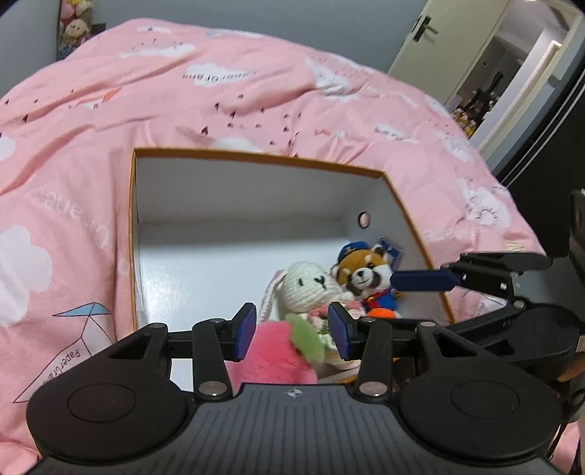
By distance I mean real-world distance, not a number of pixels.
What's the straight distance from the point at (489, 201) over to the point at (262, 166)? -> 555 mm
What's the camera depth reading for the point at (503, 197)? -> 706 mm.
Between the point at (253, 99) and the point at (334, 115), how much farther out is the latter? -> 166 mm.
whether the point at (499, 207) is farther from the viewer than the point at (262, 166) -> Yes
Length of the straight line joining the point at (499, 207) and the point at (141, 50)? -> Just about 1019 mm.
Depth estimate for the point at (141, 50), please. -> Its depth is about 526 mm.
